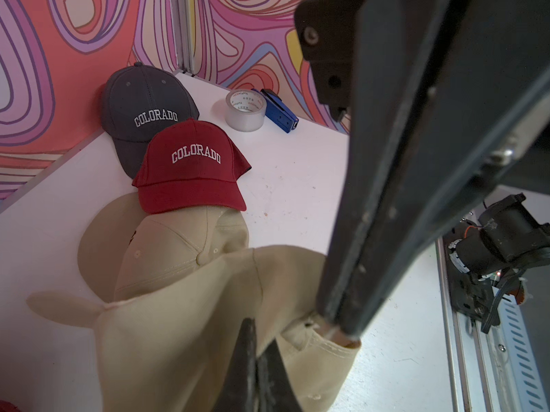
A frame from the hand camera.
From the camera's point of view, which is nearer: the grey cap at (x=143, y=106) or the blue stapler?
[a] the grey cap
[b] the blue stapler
[a]
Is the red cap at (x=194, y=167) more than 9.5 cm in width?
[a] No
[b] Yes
[b]
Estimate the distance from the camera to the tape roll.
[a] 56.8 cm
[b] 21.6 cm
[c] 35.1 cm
[a]
